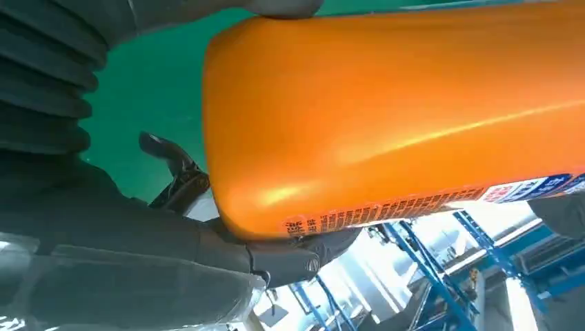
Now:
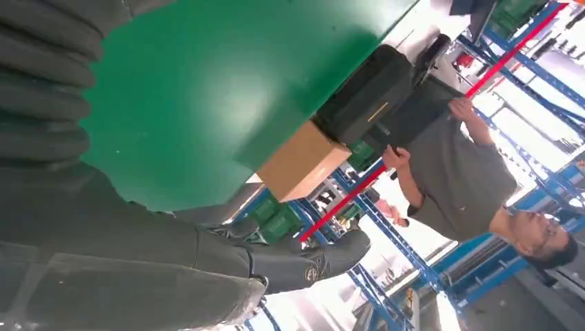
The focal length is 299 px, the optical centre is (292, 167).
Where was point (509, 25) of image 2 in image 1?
out of view
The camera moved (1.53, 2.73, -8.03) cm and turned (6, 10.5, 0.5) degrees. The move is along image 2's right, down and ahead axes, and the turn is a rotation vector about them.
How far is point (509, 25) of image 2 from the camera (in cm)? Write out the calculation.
Same point in image 1: out of view, so can't triangulate
Estimated depth ≈ 197.2 cm
